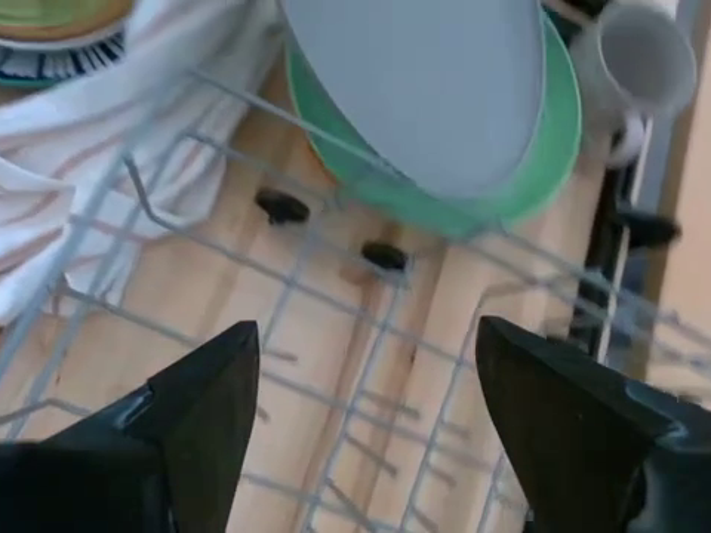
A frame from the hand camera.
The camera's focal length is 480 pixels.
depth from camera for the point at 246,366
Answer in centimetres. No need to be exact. 9 cm
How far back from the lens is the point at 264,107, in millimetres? 373 mm
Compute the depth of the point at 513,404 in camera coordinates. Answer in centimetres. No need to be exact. 9 cm
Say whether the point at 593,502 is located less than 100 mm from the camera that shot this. yes
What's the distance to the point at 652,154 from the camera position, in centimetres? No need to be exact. 55 cm
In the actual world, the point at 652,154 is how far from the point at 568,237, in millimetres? 159 mm
